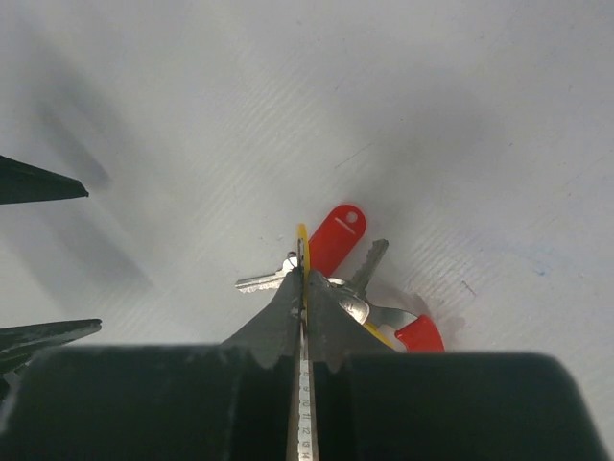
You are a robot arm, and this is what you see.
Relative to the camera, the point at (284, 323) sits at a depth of 9.1 cm.
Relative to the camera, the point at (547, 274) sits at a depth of 19.6 cm.
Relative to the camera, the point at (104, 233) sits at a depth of 24.7 cm.
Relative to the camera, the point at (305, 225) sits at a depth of 21.7 cm.
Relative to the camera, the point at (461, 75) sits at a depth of 19.1 cm.
